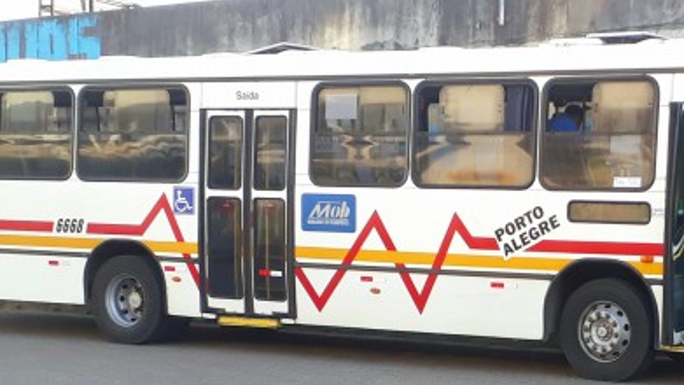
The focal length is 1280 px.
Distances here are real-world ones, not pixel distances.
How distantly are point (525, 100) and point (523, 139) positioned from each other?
0.37 meters

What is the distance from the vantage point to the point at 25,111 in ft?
50.5

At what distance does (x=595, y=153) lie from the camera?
11.9 meters

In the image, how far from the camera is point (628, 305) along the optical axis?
1162cm

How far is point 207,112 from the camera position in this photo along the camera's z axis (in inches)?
557

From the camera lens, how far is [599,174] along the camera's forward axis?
466 inches

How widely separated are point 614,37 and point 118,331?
6546 mm

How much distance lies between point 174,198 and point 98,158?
119 centimetres

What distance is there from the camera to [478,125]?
1256 cm

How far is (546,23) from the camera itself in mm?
17524

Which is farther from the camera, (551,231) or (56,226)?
(56,226)

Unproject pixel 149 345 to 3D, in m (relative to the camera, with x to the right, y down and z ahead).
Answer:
(-2.21, 1.76, 14.73)

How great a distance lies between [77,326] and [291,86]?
531cm

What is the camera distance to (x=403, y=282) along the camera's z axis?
1284cm

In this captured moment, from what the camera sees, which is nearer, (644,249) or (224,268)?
(644,249)

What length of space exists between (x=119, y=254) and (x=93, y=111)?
5.53ft

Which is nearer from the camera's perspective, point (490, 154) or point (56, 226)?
point (490, 154)

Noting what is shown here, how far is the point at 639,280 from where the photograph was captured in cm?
1163

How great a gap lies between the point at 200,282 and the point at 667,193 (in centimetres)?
531

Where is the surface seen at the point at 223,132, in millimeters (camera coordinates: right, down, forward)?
(-1299, -659, 14063)

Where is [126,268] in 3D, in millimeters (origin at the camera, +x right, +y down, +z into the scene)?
(-2450, 869, 14650)
